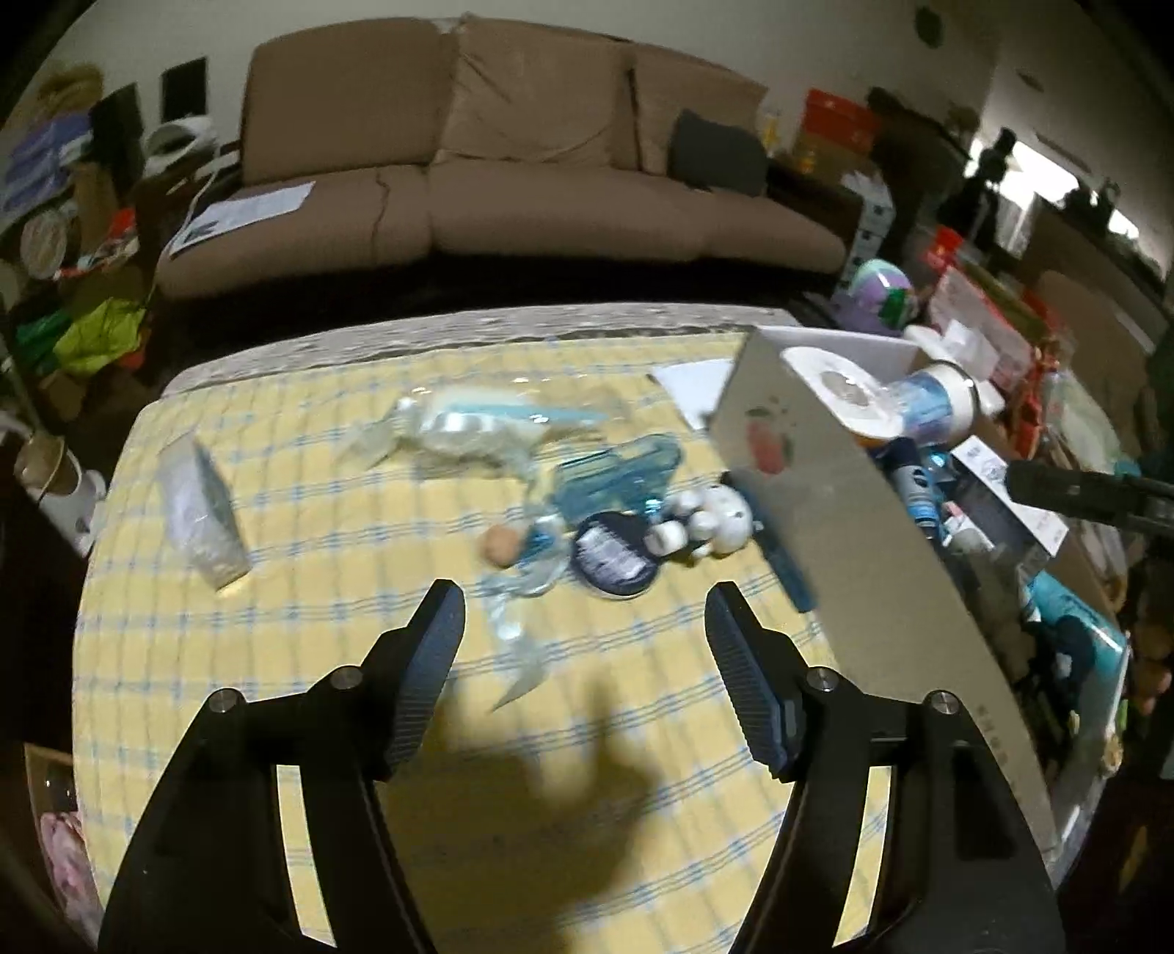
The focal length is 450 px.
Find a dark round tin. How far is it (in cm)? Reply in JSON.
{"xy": [614, 557], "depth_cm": 26.1}
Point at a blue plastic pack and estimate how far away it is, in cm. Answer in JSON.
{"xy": [624, 478], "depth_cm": 28.0}
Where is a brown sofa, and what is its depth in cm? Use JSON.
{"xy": [478, 168], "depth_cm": 91.5}
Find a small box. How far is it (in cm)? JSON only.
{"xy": [202, 514], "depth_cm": 18.1}
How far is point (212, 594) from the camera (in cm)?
19.9
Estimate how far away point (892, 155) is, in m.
1.350
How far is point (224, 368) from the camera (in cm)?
32.9
